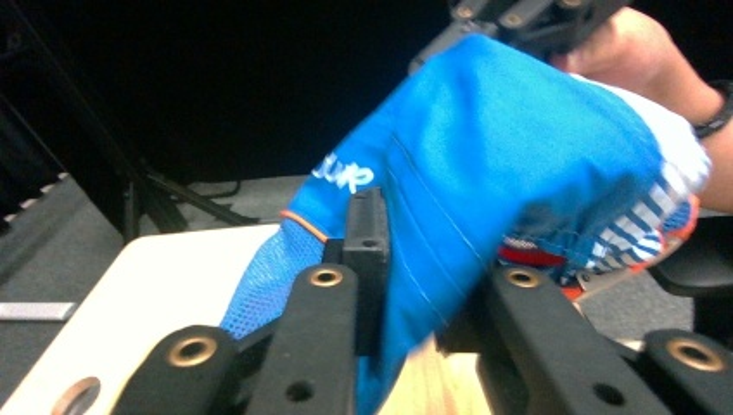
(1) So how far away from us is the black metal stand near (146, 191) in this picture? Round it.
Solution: Roughly 139 cm.
